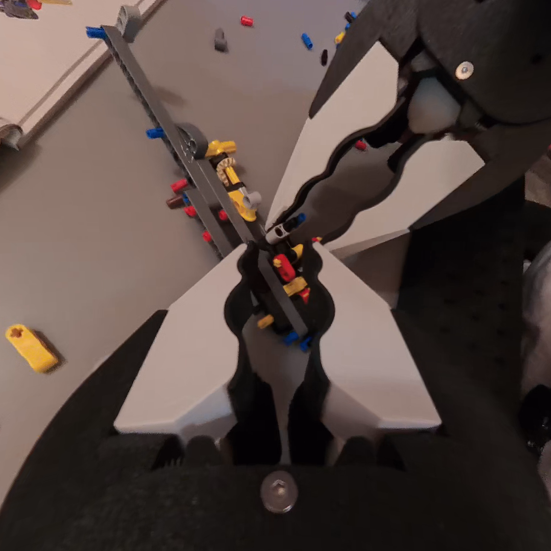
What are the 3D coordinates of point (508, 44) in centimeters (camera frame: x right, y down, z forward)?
(8.7, -8.6, 11.2)

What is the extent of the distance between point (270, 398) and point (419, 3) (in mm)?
188

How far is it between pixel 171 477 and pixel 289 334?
0.127 metres

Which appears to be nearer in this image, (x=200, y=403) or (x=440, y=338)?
(x=200, y=403)

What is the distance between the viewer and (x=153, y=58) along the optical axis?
0.222 m

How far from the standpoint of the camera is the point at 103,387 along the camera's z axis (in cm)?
7.2

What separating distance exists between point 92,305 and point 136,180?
0.259 feet

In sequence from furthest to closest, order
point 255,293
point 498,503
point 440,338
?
point 440,338
point 255,293
point 498,503

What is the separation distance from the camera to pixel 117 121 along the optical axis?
0.195 meters

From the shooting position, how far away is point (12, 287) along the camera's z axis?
14.7 centimetres

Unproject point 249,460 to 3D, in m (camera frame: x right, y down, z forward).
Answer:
(-0.013, 0.094, 0.152)

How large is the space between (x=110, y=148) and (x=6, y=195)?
0.059 metres

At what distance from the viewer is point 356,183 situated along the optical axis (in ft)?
0.802

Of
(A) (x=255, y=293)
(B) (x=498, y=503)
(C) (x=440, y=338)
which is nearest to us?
(B) (x=498, y=503)

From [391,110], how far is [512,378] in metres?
0.190

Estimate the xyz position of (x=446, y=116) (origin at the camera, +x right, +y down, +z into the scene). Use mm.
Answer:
(80, -74, 141)

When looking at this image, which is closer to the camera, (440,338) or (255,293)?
(255,293)

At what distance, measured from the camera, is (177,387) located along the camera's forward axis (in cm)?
7.1

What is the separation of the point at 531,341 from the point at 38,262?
0.311 meters

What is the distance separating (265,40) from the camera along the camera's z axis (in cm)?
26.9

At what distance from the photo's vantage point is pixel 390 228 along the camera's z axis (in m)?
0.148

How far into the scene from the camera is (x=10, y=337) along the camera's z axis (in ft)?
0.439

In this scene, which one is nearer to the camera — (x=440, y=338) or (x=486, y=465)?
(x=486, y=465)
